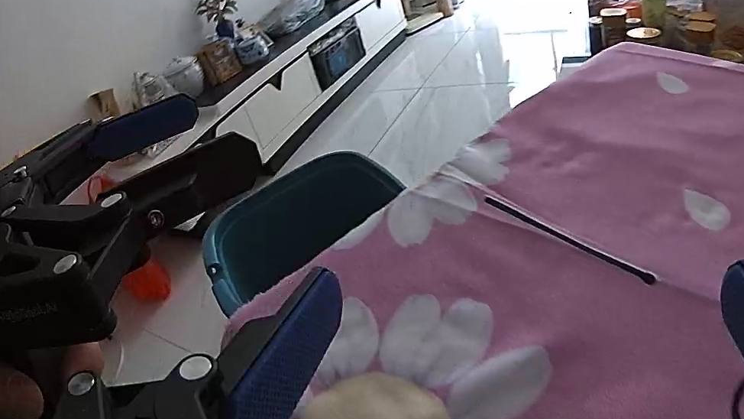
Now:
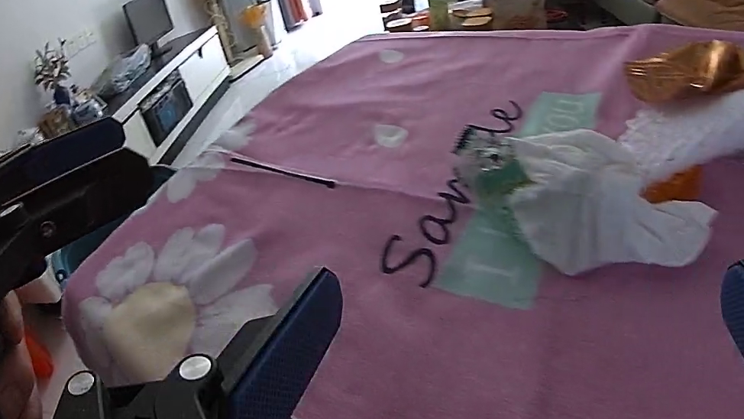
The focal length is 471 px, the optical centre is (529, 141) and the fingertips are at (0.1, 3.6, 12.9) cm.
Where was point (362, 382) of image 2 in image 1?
out of view
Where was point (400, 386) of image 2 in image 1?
out of view
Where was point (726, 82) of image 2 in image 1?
out of view
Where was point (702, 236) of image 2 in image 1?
out of view
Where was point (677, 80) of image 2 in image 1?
out of view
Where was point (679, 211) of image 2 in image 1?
out of view
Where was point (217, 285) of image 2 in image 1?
[494, 408]
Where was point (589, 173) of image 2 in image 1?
out of view
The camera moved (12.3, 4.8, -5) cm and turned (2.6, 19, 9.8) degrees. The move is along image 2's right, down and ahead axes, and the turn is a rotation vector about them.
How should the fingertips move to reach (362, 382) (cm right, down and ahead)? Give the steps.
Match in image 1: out of view, so can't triangulate
Depth by eye ≈ 16.6 cm
Right of the camera ≈ -6.9 cm
Down from the camera ≈ 9.9 cm
From the fingertips = (right, down, depth) - fingertips = (-6.9, 9.9, 16.6) - (0.1, 3.6, 12.9) = (-7.0, 6.3, 3.7) cm
Would closing now pinch that exact spot? no
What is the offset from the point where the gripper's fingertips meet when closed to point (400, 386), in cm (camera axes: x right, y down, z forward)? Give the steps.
Match in image 1: out of view, so can't triangulate
Depth by eye ≈ 16.5 cm
Right of the camera ≈ -5.2 cm
Down from the camera ≈ 9.8 cm
From the fingertips = (right, down, depth) - fingertips = (-5.2, 9.8, 16.5) - (0.1, 3.6, 12.9) = (-5.3, 6.2, 3.6) cm
Would closing now pinch that exact spot? no
